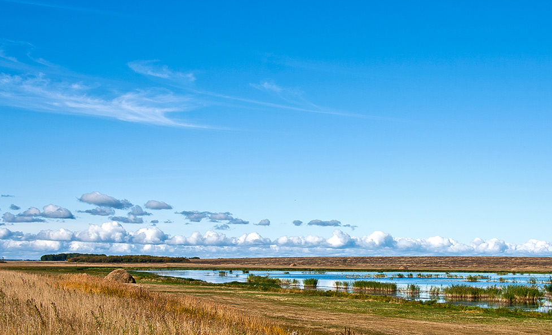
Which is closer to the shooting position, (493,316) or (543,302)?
(493,316)

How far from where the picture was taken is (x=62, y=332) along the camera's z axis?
37.7ft

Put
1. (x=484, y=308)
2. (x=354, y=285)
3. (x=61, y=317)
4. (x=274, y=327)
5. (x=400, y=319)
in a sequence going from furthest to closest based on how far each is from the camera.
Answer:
(x=354, y=285) > (x=484, y=308) > (x=400, y=319) > (x=274, y=327) > (x=61, y=317)

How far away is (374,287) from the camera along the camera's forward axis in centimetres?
5300

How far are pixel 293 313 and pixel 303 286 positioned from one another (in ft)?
113

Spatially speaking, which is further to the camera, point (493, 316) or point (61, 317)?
point (493, 316)

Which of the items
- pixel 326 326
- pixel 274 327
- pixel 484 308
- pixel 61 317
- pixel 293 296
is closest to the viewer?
pixel 61 317

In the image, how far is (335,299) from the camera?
3831 centimetres

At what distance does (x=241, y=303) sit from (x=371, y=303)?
9.13 m

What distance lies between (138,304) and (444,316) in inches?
686

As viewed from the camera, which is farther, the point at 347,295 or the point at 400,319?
the point at 347,295

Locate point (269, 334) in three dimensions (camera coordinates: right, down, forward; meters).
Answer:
(-0.17, 4.64, 13.90)

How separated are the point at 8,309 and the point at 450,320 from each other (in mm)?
21235

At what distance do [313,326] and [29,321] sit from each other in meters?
12.9

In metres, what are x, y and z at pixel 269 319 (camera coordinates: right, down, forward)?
(-0.31, 7.05, 23.17)

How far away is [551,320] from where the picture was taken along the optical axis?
27121 mm

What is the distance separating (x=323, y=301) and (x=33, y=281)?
62.7 ft

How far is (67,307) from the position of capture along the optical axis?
49.5 feet

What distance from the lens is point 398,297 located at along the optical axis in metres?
45.1

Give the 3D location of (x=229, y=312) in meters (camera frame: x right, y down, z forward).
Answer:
(-1.81, 5.70, 19.65)

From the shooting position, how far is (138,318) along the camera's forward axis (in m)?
13.7

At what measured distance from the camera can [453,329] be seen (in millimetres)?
22472

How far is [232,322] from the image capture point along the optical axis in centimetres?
1612
